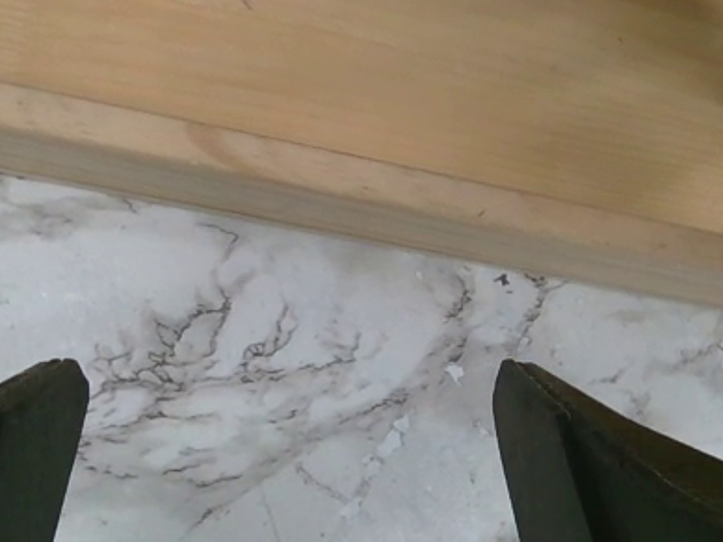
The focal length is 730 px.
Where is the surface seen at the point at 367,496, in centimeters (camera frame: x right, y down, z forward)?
(0.2, 9.1, 29.1)

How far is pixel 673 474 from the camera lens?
0.09 meters

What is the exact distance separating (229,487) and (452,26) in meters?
0.22

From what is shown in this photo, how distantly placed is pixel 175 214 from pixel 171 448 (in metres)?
0.09

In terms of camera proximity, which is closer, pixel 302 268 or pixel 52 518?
pixel 52 518

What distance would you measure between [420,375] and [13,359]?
0.16 metres

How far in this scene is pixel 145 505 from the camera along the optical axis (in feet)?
0.88

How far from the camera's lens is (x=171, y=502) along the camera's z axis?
0.27 metres

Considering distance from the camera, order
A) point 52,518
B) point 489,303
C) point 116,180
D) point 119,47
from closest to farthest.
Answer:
point 52,518 → point 116,180 → point 119,47 → point 489,303

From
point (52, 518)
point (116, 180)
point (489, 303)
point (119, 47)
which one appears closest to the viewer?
point (52, 518)

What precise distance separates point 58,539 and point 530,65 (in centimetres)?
28.3

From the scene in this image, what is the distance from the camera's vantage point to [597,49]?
13.88 inches

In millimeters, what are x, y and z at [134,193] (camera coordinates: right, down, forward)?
(-90, -31, 285)

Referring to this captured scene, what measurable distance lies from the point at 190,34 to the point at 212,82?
2.3cm

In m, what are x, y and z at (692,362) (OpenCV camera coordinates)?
(0.151, 0.042, 0.340)

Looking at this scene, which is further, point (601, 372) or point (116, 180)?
point (601, 372)

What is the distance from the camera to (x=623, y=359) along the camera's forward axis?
332 millimetres

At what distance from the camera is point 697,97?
0.36 meters

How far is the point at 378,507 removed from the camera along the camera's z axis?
0.956ft

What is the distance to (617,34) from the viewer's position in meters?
0.36

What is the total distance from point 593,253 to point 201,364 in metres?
0.16

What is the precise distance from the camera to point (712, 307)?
1.143ft
